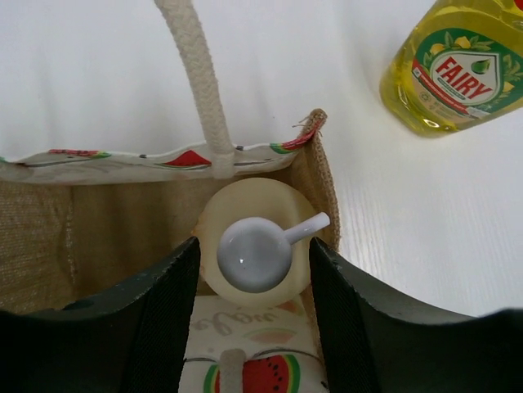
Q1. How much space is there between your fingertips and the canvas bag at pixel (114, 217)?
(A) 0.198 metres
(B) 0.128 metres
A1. A

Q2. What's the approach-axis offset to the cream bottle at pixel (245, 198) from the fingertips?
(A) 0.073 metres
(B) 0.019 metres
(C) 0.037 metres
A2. C

